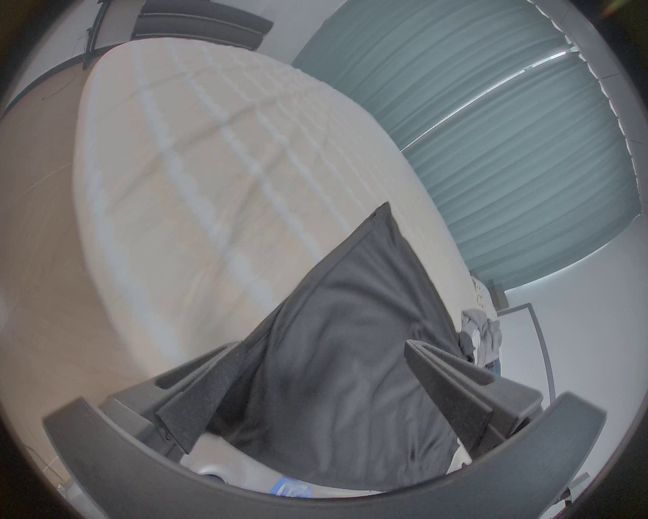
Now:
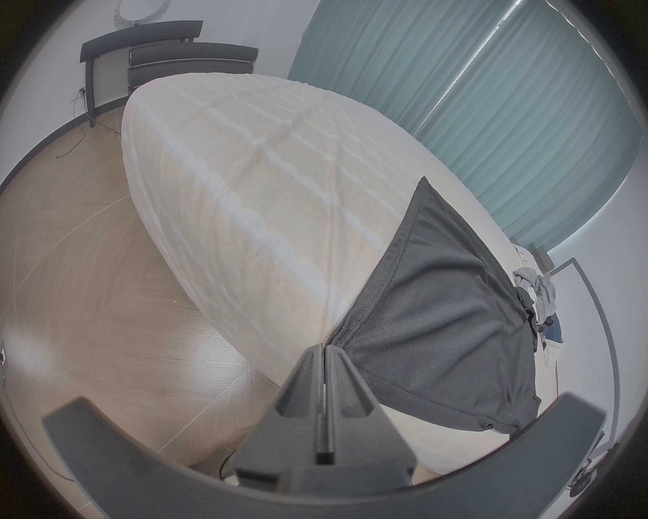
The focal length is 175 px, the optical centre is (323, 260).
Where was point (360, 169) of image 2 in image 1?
[296, 186]
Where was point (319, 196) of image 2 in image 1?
[206, 228]
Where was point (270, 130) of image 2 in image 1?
[195, 125]
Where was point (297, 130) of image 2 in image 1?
[235, 126]
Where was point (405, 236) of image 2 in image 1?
[313, 288]
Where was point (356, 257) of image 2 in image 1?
[223, 319]
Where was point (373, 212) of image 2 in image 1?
[279, 252]
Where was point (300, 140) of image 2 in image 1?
[229, 140]
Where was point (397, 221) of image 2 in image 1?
[312, 264]
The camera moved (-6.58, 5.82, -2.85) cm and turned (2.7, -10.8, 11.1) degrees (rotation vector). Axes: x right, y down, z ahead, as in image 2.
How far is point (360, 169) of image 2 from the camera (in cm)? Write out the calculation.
In image 1: (296, 186)
Lens distortion: too large to triangulate
Depth ~ 24.0 cm
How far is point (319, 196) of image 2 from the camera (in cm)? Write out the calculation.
In image 1: (206, 228)
Lens distortion: too large to triangulate
Depth ~ 16.4 cm
